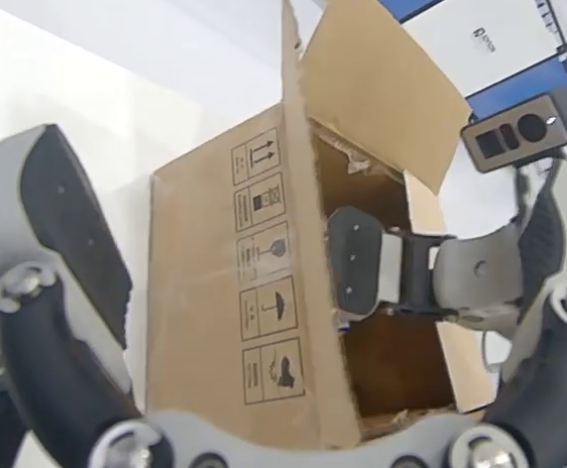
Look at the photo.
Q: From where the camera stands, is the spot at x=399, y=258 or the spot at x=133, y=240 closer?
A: Should be the spot at x=399, y=258.
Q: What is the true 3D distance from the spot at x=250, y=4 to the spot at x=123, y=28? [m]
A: Best guess: 0.822 m.
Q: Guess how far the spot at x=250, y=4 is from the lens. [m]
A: It's about 2.012 m away.
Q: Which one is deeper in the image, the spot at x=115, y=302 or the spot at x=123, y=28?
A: It would be the spot at x=123, y=28.
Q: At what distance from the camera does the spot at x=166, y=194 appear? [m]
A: 0.436 m from the camera.
